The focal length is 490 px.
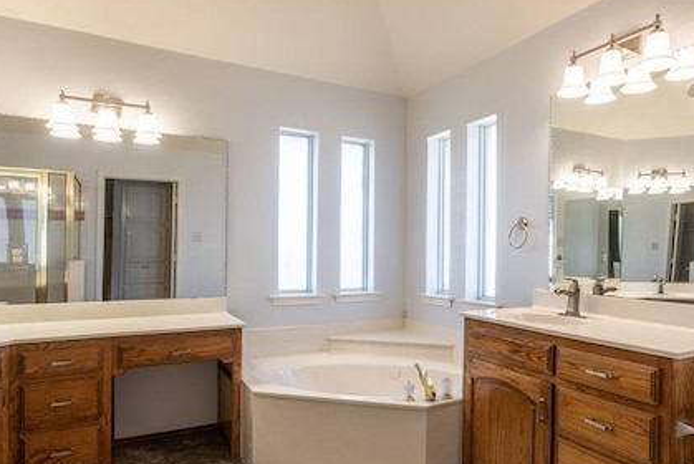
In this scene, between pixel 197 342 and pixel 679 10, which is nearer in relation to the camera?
pixel 679 10

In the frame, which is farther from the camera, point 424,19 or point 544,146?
point 424,19

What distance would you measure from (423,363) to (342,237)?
3.82 ft

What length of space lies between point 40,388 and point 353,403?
153 centimetres

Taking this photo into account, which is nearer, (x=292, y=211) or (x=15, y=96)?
(x=15, y=96)

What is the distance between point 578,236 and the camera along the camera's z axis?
248 cm

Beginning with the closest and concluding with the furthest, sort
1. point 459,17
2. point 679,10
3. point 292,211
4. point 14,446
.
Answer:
point 679,10 < point 14,446 < point 459,17 < point 292,211

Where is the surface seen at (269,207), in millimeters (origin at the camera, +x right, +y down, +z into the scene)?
(-532, -162, 3529)

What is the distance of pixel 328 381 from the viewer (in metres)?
3.25

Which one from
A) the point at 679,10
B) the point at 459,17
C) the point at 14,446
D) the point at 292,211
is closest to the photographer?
the point at 679,10

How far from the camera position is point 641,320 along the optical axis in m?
2.11

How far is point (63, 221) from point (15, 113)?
644 millimetres

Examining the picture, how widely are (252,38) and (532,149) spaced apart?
193cm

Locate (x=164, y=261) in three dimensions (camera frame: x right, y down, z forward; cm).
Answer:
(-115, 19, 324)

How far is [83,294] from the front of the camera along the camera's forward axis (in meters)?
3.06

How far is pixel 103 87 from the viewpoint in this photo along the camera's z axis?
10.3 ft

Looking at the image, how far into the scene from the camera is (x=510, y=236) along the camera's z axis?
2896 mm

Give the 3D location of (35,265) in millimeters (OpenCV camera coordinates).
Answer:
(-1766, 203, 2971)

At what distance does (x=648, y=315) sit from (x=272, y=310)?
2373mm

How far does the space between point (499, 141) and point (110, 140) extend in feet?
7.78

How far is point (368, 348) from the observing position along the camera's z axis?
3500mm

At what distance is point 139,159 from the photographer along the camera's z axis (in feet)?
10.5

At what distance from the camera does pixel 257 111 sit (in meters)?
3.51
